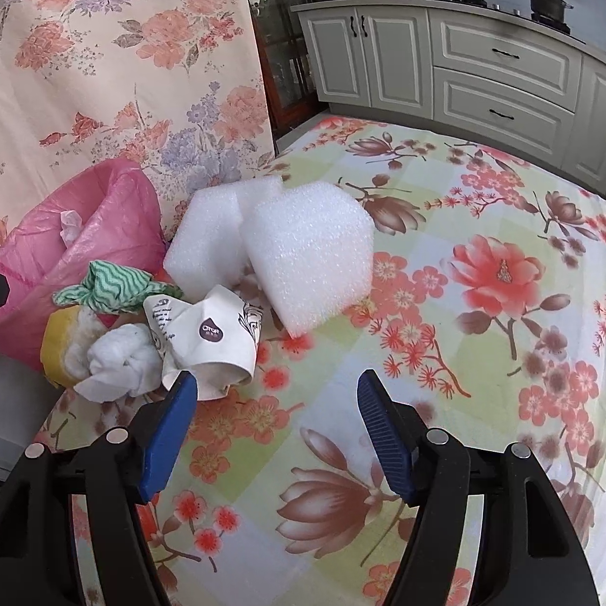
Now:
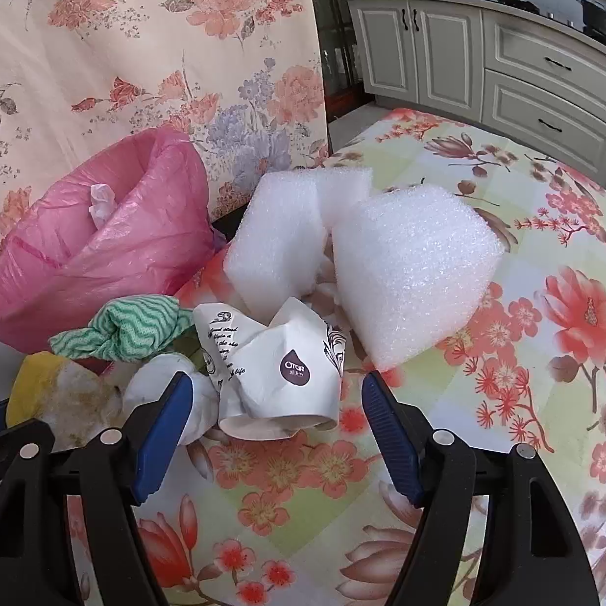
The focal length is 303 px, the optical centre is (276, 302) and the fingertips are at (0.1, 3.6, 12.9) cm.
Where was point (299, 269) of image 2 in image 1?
[223, 262]
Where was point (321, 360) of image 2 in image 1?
[235, 327]
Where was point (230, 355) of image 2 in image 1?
[165, 327]
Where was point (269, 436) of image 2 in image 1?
[208, 396]
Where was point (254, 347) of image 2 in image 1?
[182, 318]
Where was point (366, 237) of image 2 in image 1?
[256, 228]
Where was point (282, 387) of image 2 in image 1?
[200, 343]
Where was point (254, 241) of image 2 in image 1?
[186, 243]
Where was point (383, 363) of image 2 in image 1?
[293, 329]
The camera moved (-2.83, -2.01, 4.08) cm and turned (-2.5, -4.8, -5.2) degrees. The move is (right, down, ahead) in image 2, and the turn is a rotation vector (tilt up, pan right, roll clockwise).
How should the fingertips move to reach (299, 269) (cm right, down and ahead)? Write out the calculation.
Same point in image 1: (223, 262)
Lens distortion: small
Corrected for the turn = (223, 262) rotated by (2.5, 4.8, 5.2) degrees = (253, 245)
Shift in x = 253 - 299 = -46 px
Pixels from centre = 253 - 276 = -23 px
Depth = (focal length * move right - pixels from centre * move ahead) / shift = (303 * (-2.83) - (-23) * 4.08) / (-46) = (-857.49 - (-93.84)) / (-46) = -763.65 / (-46) = 16.6 cm
Right of the camera = (x - centre x) * depth / focal length = (299 - 276) * 16.6 / 303 = 1.3 cm
Down from the camera = (y - centre y) * depth / focal length = (269 - 302) * 16.6 / 303 = -1.8 cm
Offset = (right, down, depth) - fingertips = (1.3, -1.8, 16.6) - (0.1, 3.6, 12.9) = (1.2, -5.4, 3.7) cm
If I closed now, would that point be between the fingertips? no
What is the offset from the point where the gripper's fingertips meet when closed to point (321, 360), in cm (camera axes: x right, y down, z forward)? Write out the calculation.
Same point in image 1: (235, 327)
Lens distortion: small
Corrected for the turn = (235, 327) rotated by (2.5, 4.8, 5.2) degrees = (259, 311)
Shift in x = 259 - 321 = -62 px
Pixels from centre = 259 - 276 = -17 px
Depth = (focal length * move right - pixels from centre * move ahead) / shift = (303 * (-2.83) - (-17) * 4.08) / (-62) = (-857.49 - (-69.36)) / (-62) = -788.13 / (-62) = 12.7 cm
Right of the camera = (x - centre x) * depth / focal length = (321 - 276) * 12.7 / 303 = 1.9 cm
Down from the camera = (y - centre y) * depth / focal length = (360 - 302) * 12.7 / 303 = 2.4 cm
Offset = (right, down, depth) - fingertips = (1.9, 2.4, 12.7) - (0.1, 3.6, 12.9) = (1.8, -1.2, -0.2) cm
If I closed now, would that point be between the fingertips? maybe
